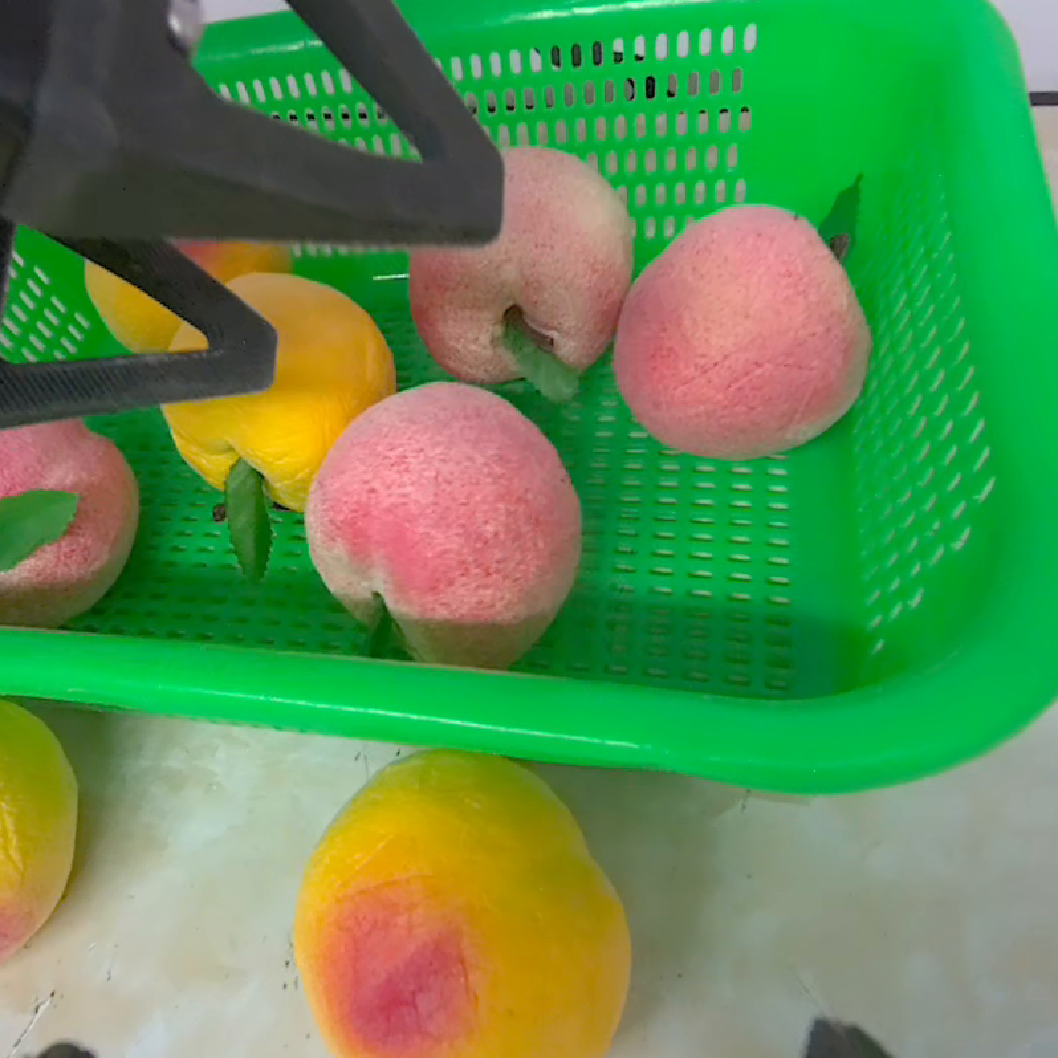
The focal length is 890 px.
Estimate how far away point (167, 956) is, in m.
0.263
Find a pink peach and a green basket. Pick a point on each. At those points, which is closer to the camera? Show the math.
Pink peach: at (447, 516), depth: about 23.5 cm
Green basket: at (837, 610), depth: about 26.9 cm
Depths: 23.5 < 26.9
Closer: pink peach
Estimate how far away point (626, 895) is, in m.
0.244
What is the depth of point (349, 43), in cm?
14.1
